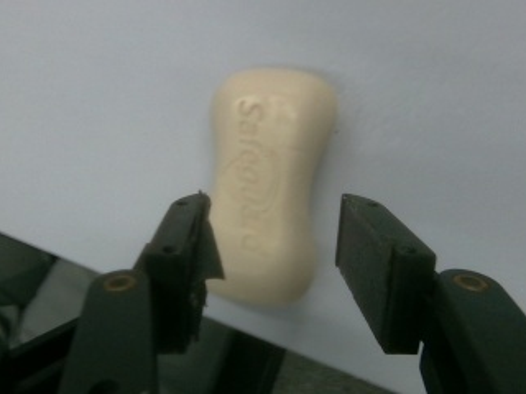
Check whether the soap measures more than 8 cm from side to side.
a. No b. Yes
a
Give me the depth of the soap.
a. 10.3 cm b. 14.6 cm
b
Looking at this picture, how long is the soap?
a. 5.5 cm b. 10.1 cm
b
